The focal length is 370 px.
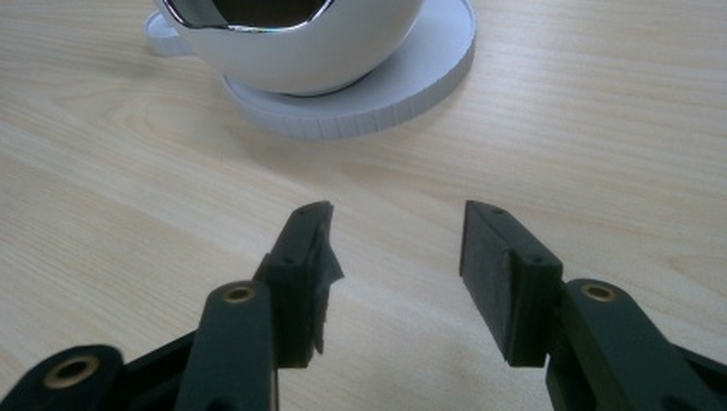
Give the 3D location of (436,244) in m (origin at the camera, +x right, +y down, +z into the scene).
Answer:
(0.032, 0.017, 0.163)

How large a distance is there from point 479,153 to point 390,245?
0.067 meters

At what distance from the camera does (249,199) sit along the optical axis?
19.4 cm

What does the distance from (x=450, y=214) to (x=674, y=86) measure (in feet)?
0.461

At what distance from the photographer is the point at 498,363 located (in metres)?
0.132

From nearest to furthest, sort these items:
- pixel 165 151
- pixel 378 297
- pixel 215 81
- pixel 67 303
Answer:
pixel 378 297
pixel 67 303
pixel 165 151
pixel 215 81

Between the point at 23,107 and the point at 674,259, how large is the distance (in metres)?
0.414

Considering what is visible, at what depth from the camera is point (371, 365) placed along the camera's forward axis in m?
0.139

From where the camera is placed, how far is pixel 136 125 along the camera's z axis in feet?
0.807

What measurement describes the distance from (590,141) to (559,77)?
0.049 m

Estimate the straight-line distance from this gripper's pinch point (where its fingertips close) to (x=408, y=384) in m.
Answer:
0.062

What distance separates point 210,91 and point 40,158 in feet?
0.388

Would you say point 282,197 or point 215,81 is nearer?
point 282,197

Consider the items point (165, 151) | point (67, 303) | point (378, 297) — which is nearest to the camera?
point (378, 297)

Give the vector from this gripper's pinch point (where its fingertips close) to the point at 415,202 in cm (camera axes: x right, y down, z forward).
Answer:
(1.6, -0.8, 6.4)

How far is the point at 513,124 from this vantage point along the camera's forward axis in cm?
19.4

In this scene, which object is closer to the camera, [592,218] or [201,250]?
[592,218]

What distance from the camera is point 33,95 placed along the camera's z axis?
290 mm

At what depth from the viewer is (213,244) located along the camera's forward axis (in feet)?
0.598

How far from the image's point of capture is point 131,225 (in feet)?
0.649

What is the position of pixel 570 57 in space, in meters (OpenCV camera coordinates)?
(0.121, -0.087, 0.217)

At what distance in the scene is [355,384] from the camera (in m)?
0.136

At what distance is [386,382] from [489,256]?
0.076 metres

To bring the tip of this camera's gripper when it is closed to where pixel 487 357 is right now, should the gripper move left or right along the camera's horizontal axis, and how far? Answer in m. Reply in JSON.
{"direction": "right", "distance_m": 0.036}

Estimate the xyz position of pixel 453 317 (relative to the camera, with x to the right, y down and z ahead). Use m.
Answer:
(0.035, 0.044, 0.144)

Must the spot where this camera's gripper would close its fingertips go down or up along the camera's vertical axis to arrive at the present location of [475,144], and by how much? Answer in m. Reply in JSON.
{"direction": "up", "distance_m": 0.038}

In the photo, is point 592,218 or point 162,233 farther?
point 162,233
